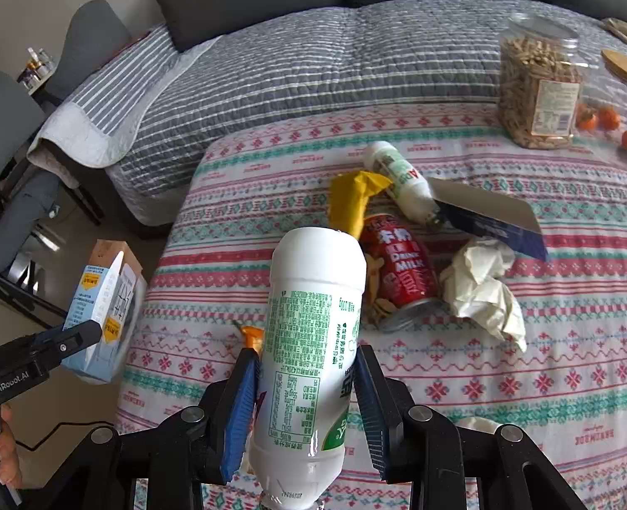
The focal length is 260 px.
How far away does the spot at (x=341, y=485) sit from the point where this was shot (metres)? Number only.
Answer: 0.175
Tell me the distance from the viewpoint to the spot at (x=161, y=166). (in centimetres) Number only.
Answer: 56.6
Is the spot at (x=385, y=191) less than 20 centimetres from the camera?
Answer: Nope.
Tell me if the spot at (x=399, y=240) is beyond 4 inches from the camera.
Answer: Yep.
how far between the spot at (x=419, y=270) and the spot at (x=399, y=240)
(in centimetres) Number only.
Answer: 2.8
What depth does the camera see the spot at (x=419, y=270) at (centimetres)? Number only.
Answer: 20.5
